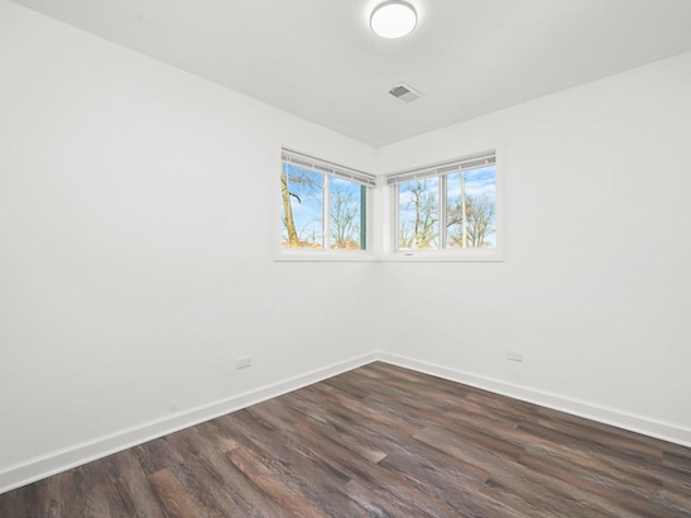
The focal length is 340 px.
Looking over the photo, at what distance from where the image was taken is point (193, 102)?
2473mm

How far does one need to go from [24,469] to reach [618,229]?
3.77 meters

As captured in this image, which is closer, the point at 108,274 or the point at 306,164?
the point at 108,274

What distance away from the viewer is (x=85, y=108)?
6.71 feet

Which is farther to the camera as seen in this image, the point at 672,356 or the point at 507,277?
the point at 507,277

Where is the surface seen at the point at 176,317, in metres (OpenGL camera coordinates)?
(-1.14, -0.40, -2.37)

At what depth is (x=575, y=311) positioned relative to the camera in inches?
94.4

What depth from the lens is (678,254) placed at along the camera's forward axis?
6.48ft

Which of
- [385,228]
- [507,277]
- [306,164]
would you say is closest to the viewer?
[507,277]

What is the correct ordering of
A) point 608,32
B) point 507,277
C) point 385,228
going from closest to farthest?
point 608,32 → point 507,277 → point 385,228

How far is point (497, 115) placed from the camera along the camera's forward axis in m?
2.86

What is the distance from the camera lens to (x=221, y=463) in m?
1.94

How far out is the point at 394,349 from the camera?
369 centimetres

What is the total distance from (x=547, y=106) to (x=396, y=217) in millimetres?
1836

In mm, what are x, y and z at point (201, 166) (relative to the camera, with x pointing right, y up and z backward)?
(-1026, 669, -2503)

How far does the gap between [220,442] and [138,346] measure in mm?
797

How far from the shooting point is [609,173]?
7.35ft

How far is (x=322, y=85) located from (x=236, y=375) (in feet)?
7.63

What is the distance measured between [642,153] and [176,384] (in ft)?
11.5

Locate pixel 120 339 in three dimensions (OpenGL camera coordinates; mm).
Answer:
(-1366, -492, -2154)

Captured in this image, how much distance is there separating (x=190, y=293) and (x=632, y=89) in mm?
3345

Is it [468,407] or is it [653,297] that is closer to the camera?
[653,297]

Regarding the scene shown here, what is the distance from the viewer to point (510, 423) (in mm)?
2268
